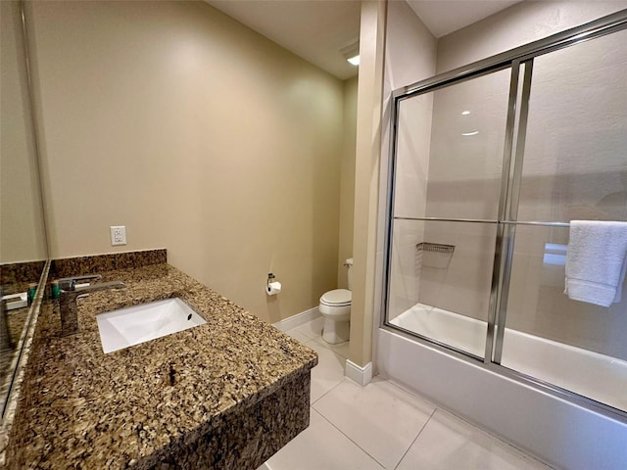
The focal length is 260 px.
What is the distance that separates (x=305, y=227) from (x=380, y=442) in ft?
5.59

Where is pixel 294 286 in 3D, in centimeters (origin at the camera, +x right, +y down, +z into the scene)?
(-19, 50, 254)

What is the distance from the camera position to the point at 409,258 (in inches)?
86.4

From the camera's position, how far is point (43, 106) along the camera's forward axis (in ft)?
4.07

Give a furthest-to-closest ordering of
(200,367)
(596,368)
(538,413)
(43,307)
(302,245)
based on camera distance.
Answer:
(302,245), (596,368), (538,413), (43,307), (200,367)

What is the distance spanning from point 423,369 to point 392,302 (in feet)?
1.58

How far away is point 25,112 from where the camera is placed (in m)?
1.17

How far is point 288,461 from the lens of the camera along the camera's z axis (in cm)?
130

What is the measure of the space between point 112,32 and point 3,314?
5.10ft

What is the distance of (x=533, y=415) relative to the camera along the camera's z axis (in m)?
1.30

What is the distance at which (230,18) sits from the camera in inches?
72.6

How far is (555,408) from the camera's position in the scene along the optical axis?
1.24m

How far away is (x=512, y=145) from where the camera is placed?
145 centimetres

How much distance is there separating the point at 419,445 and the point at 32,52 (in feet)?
8.92

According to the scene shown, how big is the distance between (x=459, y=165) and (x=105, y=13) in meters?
2.50

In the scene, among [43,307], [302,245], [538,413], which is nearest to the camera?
[43,307]

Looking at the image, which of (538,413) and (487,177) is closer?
(538,413)

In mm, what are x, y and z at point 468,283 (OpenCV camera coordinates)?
(1279, 399, 2139)

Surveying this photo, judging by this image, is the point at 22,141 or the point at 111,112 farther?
the point at 111,112

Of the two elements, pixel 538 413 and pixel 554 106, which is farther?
pixel 554 106

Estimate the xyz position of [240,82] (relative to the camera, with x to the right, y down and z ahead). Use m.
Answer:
(-0.55, -1.14, 1.94)

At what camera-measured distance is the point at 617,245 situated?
1.30m

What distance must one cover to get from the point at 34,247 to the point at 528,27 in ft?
9.91
